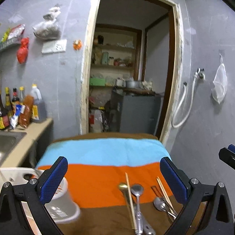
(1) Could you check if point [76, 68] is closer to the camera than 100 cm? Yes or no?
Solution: Yes
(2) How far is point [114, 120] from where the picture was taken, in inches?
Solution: It's 58.1 in away.
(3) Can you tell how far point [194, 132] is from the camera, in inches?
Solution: I'd say 28.9 in.
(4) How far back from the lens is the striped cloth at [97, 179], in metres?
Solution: The camera is 0.291 m from the striped cloth at [97, 179].
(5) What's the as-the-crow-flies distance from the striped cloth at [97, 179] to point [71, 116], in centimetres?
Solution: Straight line: 54.5 cm.
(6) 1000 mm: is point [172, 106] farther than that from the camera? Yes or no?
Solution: No
